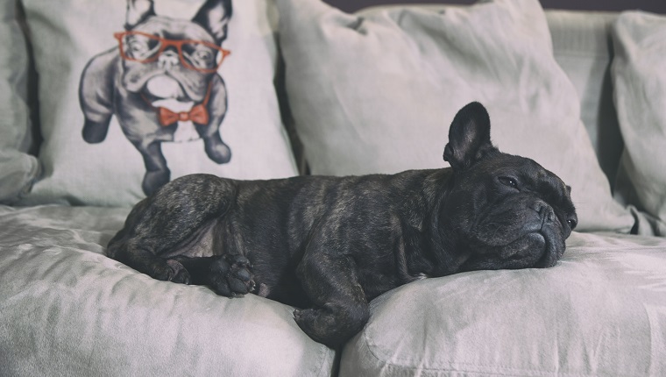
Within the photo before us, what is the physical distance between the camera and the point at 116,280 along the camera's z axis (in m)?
1.50

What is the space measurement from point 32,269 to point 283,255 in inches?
25.3

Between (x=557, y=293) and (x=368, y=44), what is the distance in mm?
1322

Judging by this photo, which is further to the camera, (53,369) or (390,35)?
(390,35)

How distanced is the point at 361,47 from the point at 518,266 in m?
1.14

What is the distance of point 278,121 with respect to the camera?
8.18 feet

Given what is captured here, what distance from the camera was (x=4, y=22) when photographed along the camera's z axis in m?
2.38

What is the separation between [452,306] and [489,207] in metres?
0.33

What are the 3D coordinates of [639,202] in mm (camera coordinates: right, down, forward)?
(1128, 50, 2385)

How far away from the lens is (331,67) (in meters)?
2.37

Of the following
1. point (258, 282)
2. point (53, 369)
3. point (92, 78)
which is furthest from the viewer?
point (92, 78)

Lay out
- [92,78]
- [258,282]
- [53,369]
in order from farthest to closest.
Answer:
[92,78] > [258,282] > [53,369]

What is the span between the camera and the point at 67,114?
2.29 metres

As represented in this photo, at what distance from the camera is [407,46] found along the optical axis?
2.44 meters

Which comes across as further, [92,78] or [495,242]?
[92,78]

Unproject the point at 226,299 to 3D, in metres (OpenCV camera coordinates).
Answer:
(-0.25, 0.26, 1.51)

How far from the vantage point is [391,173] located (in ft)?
7.39

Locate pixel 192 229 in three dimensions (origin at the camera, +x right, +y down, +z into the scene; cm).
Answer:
(-40, 12, 184)

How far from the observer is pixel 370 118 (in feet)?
7.55

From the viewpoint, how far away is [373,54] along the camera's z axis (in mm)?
2377

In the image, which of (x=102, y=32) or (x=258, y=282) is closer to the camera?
(x=258, y=282)

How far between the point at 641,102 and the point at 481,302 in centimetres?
138

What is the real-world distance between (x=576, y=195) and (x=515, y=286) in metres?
0.99
